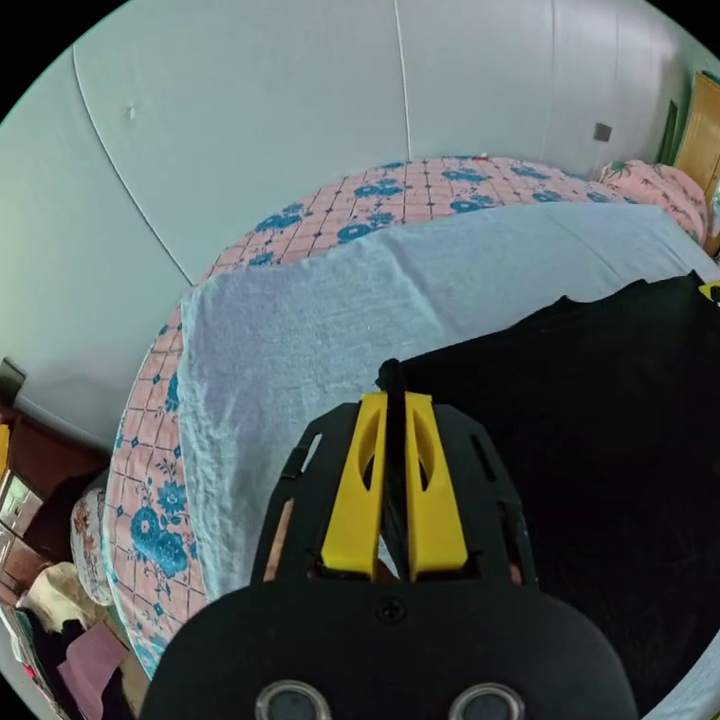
**Estimate depth: point (177, 564). [millimetres] Leave out the unit.**
177

**Estimate depth: point (594, 351). [millimetres] Leave out the unit.**
208

**Estimate depth: point (182, 386). [millimetres] Leave out the unit.**
252

**Estimate depth: point (541, 300). [millimetres] Leave out the unit.**
263

